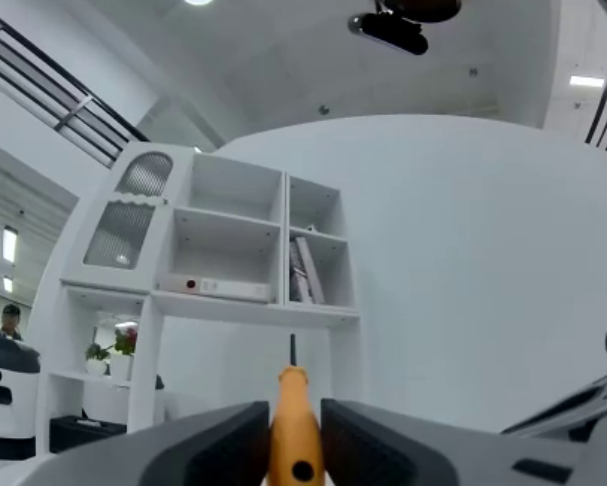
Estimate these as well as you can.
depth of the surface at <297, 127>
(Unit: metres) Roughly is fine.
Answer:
2.20 metres
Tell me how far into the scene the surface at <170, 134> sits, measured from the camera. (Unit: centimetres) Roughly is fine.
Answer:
370 centimetres
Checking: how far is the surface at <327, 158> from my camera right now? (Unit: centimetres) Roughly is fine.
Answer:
171 centimetres
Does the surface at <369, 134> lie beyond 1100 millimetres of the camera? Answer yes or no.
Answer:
yes
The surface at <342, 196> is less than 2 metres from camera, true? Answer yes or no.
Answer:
yes
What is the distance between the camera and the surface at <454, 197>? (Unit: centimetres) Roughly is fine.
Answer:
113 centimetres
